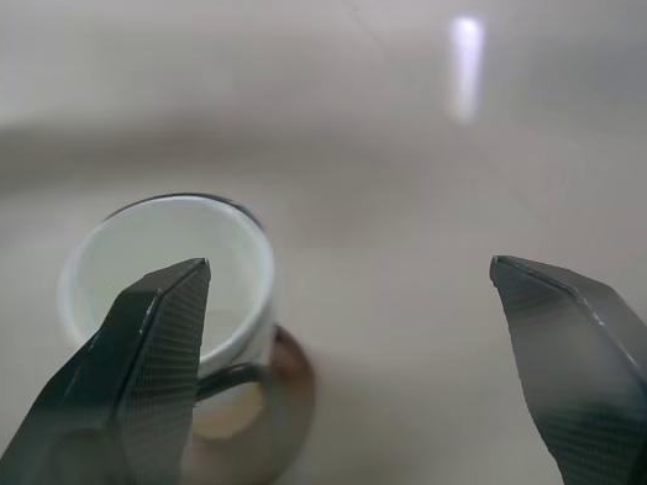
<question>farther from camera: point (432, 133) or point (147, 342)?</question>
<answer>Point (432, 133) is the more distant one.</answer>
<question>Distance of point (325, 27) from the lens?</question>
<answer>0.483 m.</answer>
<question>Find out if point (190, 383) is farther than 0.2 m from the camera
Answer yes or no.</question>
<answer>no</answer>
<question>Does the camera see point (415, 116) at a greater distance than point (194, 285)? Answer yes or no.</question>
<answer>yes</answer>
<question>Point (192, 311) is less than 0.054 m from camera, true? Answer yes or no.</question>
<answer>no</answer>
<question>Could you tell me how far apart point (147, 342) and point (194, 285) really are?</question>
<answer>Just about 0.025 m.</answer>
